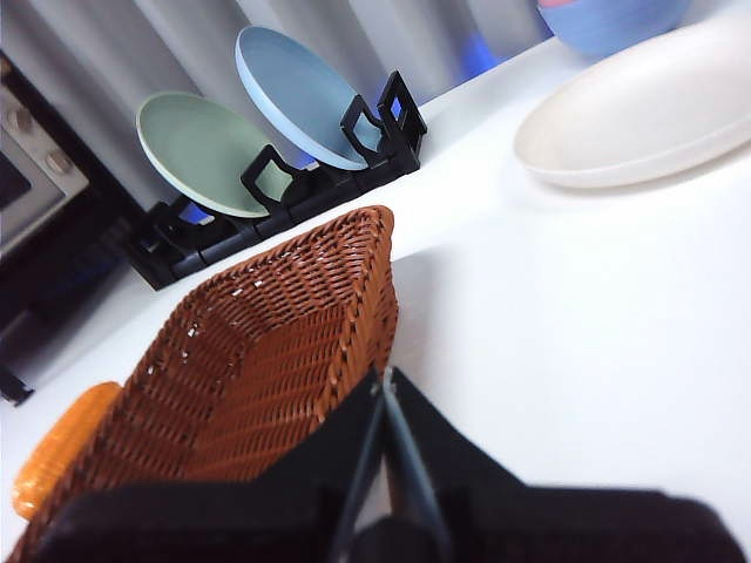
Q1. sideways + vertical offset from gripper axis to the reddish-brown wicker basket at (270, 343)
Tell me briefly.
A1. Move 9.0 cm to the left and 12.3 cm down.

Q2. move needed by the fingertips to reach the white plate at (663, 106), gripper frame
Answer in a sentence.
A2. Relative to the gripper's fingertips, the white plate at (663, 106) is positioned 20.7 cm to the right, 5.0 cm up and 31.1 cm forward.

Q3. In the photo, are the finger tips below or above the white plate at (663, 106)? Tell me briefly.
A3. The finger tips appear below the white plate at (663, 106) in the photo.

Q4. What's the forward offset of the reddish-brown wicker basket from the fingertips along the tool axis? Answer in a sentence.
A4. The approach-axis offset between the TCP and the reddish-brown wicker basket is 26.2 cm.

